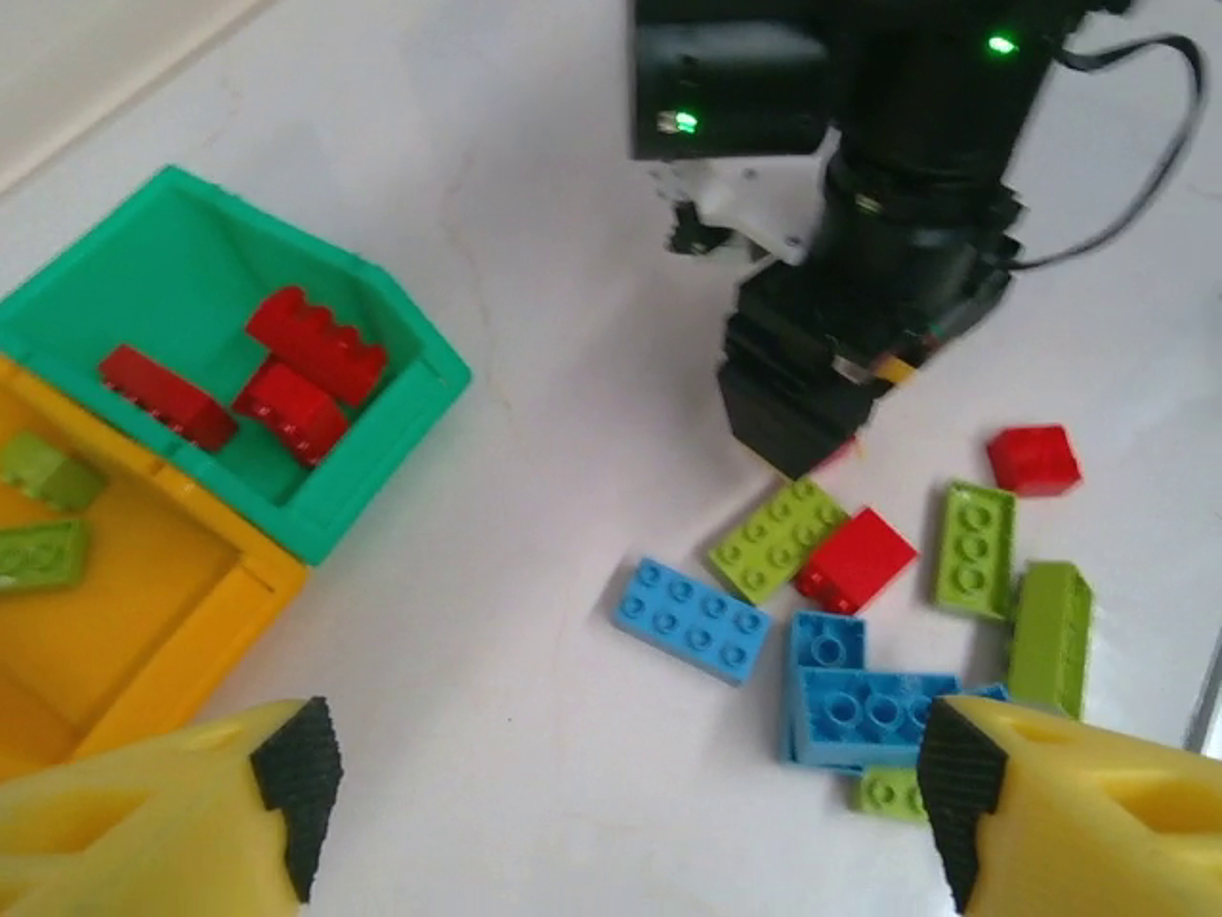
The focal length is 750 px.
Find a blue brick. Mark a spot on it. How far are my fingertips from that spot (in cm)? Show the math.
Where the fingertips would meet: pixel (624, 737), depth ≈ 9.4 cm
Blue brick: pixel (692, 619), depth ≈ 32.8 cm
Ahead = object depth - fingertip depth = 32.8 - 9.4 = 23.4 cm
Right of the fingertips ≈ 3.3 cm
Down from the fingertips ≈ 3.6 cm
Distance = √(ahead² + right² + down²) = √(23.4² + 3.3² + 3.6²) = 23.9 cm
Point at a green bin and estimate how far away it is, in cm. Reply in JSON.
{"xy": [134, 258], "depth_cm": 36.8}
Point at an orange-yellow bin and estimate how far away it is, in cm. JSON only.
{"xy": [182, 640], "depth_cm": 30.1}
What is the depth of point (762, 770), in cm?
31.9
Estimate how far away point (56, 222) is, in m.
0.462
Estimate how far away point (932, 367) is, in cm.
40.5
